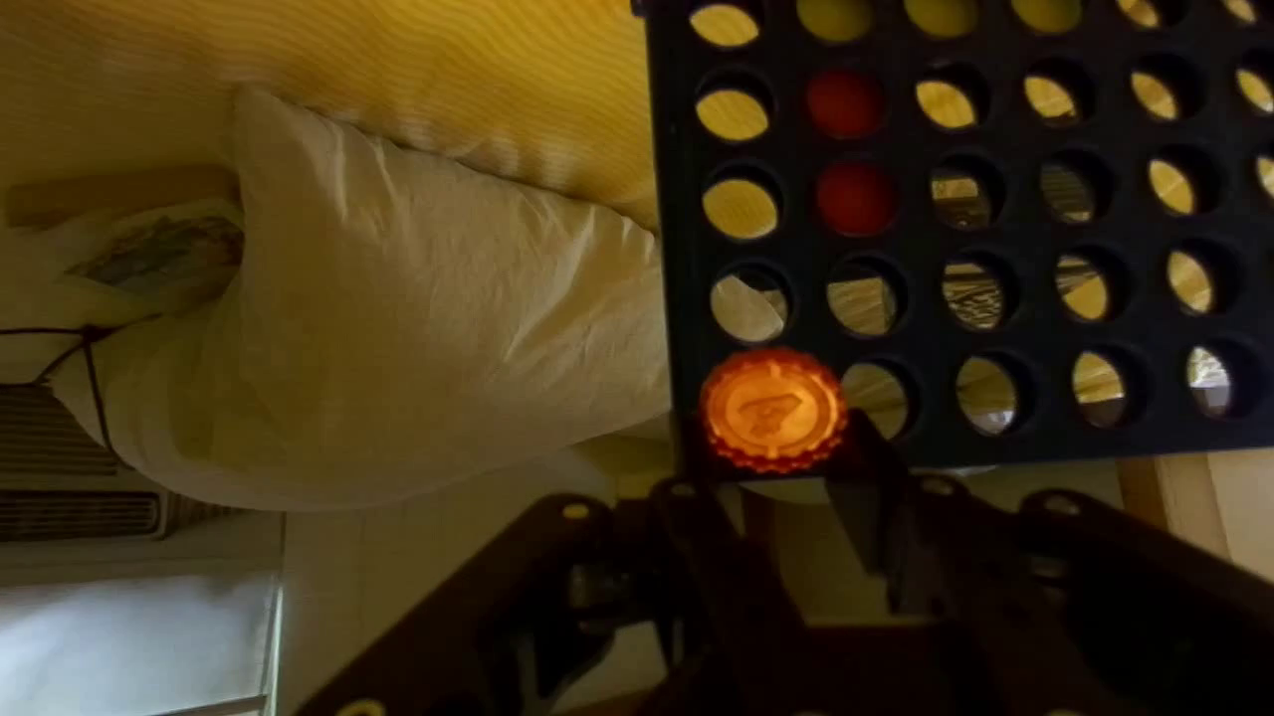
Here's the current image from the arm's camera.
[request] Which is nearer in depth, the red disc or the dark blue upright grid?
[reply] red disc
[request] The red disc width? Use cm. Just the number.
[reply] 3.0
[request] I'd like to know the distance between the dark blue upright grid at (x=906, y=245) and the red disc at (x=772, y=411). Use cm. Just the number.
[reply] 9.5
